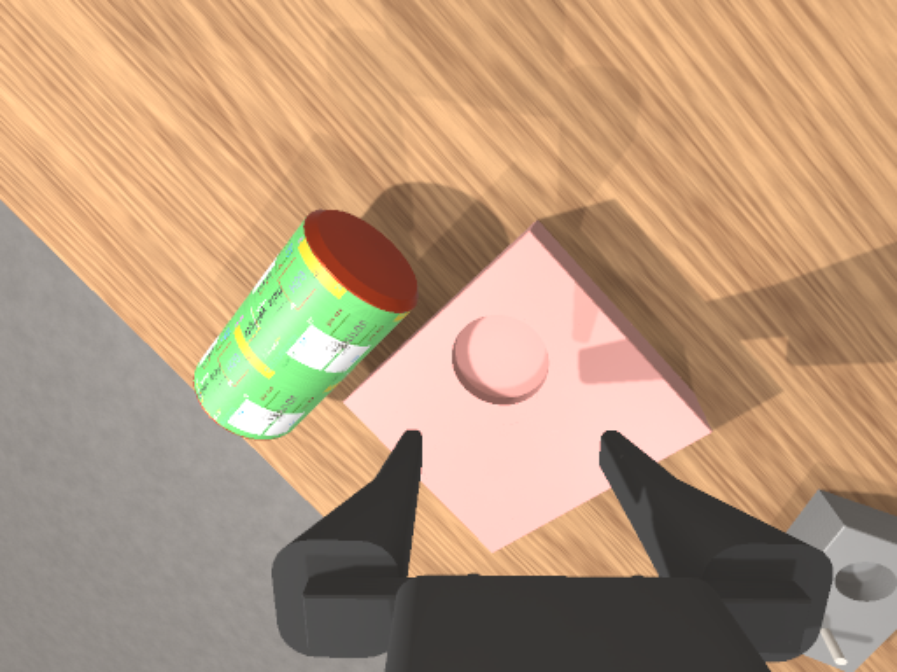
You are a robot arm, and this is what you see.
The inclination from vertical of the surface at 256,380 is 82°.
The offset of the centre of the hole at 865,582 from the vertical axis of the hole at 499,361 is 20.6 cm.
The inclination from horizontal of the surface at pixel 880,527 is 90°.
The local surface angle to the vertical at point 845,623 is 90°.
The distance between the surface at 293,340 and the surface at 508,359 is 10.2 cm.
